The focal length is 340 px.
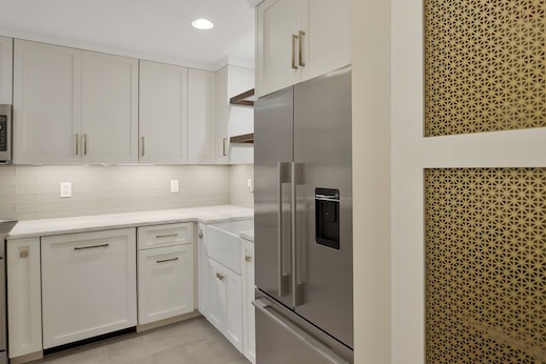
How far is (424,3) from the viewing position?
738 millimetres

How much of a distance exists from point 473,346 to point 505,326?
0.09 meters

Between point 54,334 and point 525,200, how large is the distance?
2.90 m

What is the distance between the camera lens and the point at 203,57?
3130 mm

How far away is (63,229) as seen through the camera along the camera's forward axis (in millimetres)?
2438

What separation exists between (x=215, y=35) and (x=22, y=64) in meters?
1.42

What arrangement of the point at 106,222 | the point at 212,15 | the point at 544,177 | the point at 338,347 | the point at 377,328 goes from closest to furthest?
the point at 544,177 < the point at 377,328 < the point at 338,347 < the point at 212,15 < the point at 106,222

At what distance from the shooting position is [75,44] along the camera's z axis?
2.73m

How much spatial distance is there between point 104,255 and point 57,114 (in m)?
1.15

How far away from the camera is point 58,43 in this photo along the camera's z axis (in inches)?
105

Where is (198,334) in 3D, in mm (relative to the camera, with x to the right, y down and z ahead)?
(-591, 1220, 2765)

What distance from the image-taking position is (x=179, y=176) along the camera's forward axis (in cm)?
352

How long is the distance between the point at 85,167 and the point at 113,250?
90 cm

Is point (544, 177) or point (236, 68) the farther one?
point (236, 68)

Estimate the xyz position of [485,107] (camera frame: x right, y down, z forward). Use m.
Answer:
(0.41, -0.14, 0.65)

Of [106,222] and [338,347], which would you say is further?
[106,222]

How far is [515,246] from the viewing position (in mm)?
614

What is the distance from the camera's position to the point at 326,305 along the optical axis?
4.53 feet

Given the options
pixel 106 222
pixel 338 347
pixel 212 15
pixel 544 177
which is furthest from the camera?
pixel 106 222

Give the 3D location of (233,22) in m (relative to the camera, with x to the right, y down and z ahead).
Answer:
(-0.27, -1.12, 2.40)

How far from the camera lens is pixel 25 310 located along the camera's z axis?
2.36 m

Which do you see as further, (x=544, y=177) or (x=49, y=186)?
(x=49, y=186)

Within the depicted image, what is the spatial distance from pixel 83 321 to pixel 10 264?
25.0 inches
